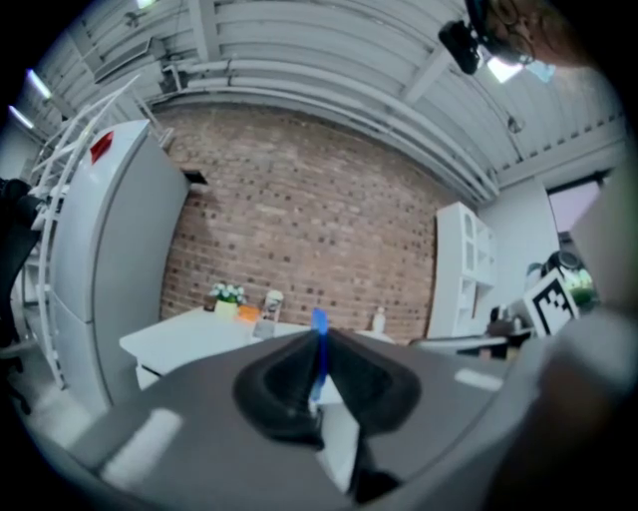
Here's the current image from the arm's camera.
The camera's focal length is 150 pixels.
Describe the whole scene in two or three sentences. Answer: A gripper with dark fingers is in front of the camera, in a room with a brick wall and a white ceiling with exposed pipes. A large pale refrigerator-like cabinet stands on the left, a white table with small items on it is by the wall, and white shelving is on the right. Part of a person's face shows at the top right.
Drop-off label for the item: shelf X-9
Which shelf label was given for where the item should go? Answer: The item should go to shelf X-9.
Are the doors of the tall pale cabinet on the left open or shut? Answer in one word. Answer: Shut
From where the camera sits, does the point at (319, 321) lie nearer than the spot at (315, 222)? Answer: Yep.
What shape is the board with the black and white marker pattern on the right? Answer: It is roughly square.
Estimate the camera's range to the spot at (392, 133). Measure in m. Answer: 1.118 meters.
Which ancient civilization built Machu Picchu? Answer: The Inca
